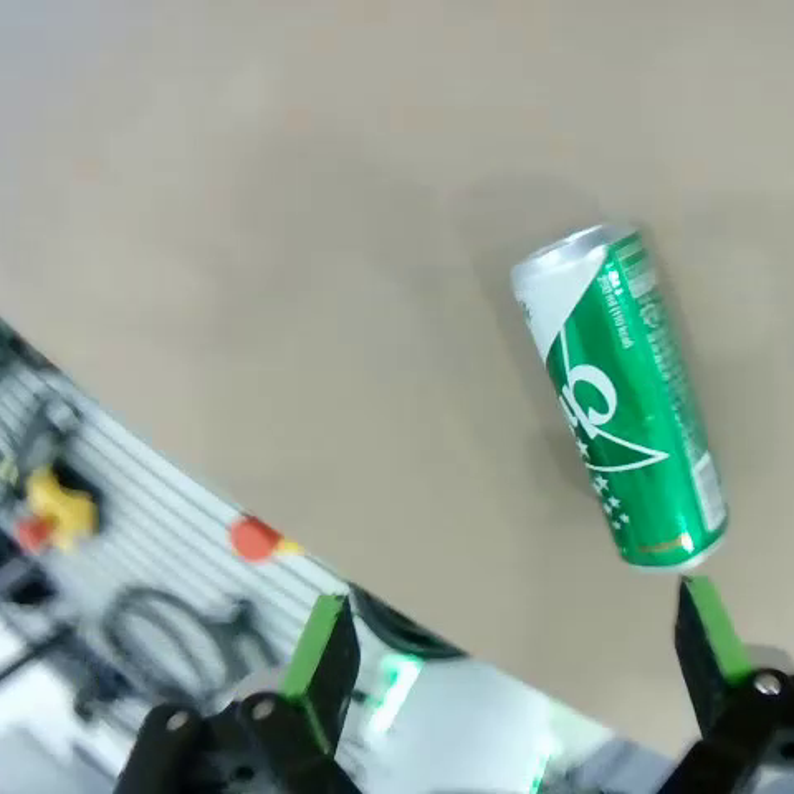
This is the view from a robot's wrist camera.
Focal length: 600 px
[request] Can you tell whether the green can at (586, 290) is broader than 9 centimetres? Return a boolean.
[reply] false
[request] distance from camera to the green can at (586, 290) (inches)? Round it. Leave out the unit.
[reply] 8
